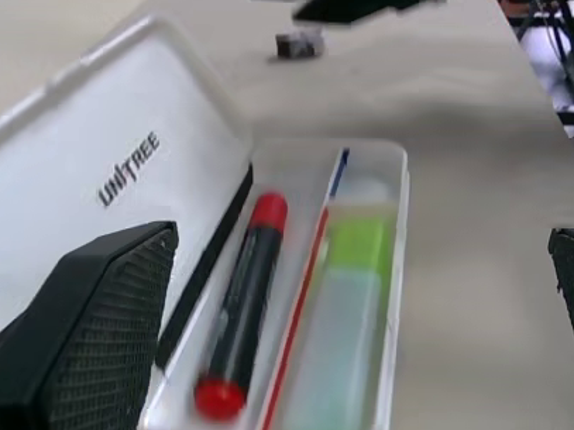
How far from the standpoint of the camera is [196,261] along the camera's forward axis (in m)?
0.239

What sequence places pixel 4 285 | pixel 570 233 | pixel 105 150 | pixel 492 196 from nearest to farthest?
pixel 570 233 < pixel 4 285 < pixel 105 150 < pixel 492 196

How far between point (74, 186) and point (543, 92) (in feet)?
1.052

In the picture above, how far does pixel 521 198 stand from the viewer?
282 mm

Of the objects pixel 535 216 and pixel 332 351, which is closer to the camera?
pixel 332 351

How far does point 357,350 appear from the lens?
0.684 feet

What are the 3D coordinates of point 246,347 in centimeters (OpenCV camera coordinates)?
(-1.4, 4.8, 20.4)

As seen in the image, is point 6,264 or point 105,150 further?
point 105,150

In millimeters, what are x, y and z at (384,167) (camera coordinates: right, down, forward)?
(55, -27, 310)

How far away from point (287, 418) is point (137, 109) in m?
0.140

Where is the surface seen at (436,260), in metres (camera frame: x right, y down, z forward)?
(0.068, 0.021, 0.249)

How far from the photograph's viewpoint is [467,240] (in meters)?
0.258

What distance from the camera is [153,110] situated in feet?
0.817

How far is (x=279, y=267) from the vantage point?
25.2 centimetres

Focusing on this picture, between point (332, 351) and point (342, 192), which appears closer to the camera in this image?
point (332, 351)

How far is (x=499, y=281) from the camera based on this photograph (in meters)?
0.234

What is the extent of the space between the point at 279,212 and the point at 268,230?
0.016 meters

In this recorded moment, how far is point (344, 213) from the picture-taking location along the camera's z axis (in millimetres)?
277

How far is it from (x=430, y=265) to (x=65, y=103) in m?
0.163

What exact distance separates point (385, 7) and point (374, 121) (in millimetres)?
80

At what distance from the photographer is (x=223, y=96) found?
0.299m

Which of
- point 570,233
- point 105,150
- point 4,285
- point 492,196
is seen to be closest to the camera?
point 570,233

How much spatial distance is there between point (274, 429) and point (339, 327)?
5.1cm
